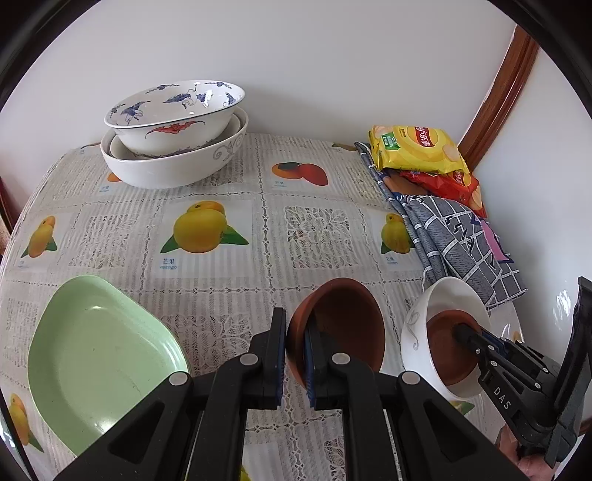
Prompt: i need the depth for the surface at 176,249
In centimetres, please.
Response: 20.3

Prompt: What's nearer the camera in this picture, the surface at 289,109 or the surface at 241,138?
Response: surface at 241,138

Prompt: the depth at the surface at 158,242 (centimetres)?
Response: 20.0

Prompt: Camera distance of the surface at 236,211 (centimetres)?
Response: 24.2

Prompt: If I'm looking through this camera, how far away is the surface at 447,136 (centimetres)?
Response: 30.6

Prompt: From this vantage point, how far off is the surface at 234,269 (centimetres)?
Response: 20.8

